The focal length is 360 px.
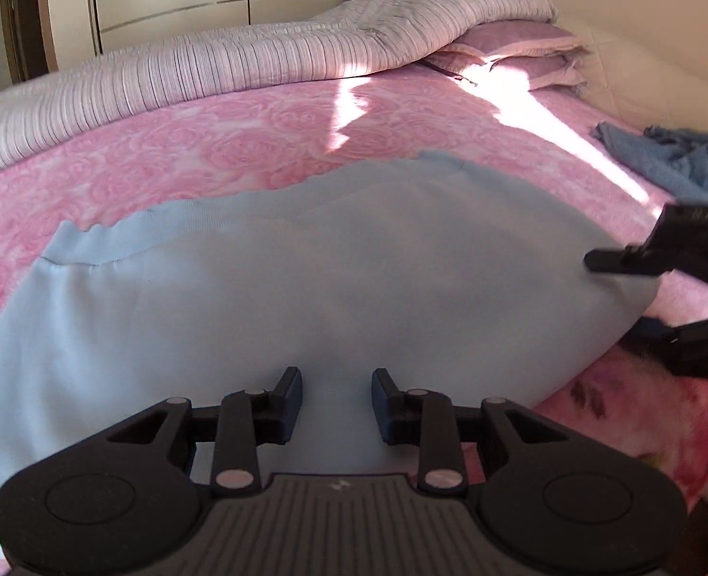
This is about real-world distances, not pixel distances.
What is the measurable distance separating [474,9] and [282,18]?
1466mm

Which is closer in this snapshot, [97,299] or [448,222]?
[97,299]

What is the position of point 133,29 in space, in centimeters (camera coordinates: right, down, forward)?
(-115.0, -139.0, 123.7)

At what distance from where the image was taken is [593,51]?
691 mm

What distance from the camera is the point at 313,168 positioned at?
367 millimetres

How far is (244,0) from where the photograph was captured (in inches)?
55.61

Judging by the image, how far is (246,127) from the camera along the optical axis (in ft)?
1.505

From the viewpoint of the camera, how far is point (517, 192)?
267 mm

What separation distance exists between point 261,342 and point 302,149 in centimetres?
31.3

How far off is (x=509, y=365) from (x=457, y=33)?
2.731 ft

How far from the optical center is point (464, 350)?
0.540ft

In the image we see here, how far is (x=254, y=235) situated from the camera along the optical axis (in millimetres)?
216

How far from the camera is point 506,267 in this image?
0.199 metres

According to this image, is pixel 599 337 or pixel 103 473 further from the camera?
pixel 599 337

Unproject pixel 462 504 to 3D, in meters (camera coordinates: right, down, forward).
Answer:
(0.020, 0.038, 0.053)

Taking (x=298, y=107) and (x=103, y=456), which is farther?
(x=298, y=107)

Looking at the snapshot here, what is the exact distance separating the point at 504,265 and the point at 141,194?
0.355 metres
